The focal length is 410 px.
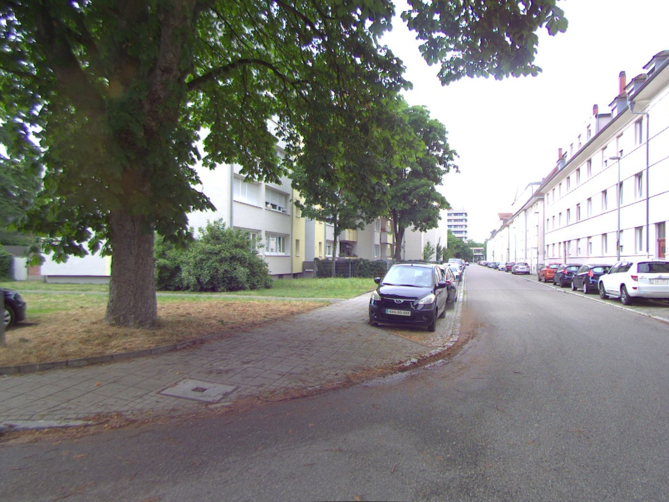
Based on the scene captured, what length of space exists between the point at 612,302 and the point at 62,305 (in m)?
17.5

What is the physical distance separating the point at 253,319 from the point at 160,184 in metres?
3.57

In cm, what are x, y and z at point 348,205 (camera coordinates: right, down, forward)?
(85, -267, 2510)

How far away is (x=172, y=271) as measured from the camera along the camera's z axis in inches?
745

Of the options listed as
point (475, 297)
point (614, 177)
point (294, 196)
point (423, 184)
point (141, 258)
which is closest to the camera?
point (141, 258)

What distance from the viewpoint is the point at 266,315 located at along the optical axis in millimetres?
9635

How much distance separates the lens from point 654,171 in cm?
2036

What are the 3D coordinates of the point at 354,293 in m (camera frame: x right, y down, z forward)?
(0.80, 1.63, 16.17)

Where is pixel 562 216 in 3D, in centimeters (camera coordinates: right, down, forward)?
(2286, -328, 3994)

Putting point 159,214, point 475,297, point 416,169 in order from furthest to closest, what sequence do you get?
point 416,169
point 475,297
point 159,214

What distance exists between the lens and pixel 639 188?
22.4 m

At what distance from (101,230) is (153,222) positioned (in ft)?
6.43

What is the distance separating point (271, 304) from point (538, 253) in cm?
5406

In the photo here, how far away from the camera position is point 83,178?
6.43 metres

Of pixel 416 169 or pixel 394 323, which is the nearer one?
pixel 394 323

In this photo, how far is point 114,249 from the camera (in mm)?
7290

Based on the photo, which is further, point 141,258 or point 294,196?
point 294,196

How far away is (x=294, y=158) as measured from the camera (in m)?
11.4

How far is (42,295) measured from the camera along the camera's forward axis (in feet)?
45.1

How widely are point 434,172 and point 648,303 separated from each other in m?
24.7

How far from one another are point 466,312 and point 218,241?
1152cm

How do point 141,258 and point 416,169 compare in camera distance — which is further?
point 416,169

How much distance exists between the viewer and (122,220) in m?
7.24
